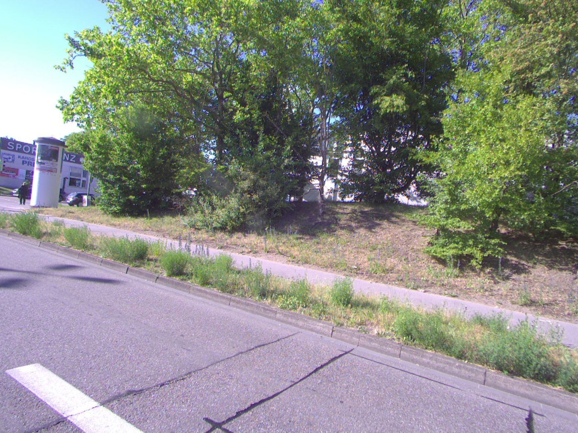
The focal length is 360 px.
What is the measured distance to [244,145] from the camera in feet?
50.1

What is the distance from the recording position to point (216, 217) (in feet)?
46.4

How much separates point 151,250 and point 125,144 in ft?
27.6

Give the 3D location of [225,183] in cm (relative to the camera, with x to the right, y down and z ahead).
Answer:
(-256, -130, 1452)

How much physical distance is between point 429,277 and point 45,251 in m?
10.2

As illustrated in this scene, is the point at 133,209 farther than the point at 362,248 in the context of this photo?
Yes

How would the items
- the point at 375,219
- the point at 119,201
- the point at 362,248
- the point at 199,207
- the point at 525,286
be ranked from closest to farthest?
the point at 525,286 → the point at 362,248 → the point at 375,219 → the point at 199,207 → the point at 119,201

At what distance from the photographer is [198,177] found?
47.8ft

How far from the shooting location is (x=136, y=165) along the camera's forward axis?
16.2 m

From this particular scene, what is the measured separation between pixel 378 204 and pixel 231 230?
21.1ft

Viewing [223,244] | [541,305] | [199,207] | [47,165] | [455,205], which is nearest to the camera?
[541,305]

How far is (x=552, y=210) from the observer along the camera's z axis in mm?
8929

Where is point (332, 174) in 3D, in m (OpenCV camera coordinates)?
(1.98, -1.84, 16.27)

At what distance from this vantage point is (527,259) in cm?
957

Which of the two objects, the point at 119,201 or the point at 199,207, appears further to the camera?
the point at 119,201

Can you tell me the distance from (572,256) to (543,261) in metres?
0.79

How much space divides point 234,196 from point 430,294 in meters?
8.05

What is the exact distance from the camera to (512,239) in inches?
419

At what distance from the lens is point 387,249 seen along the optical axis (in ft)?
36.6

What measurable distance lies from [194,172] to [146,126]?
428 cm

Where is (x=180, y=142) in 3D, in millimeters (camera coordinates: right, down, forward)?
(-5101, -3351, 16965)

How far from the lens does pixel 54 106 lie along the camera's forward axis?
24.3 m

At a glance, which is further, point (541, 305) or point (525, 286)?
point (525, 286)
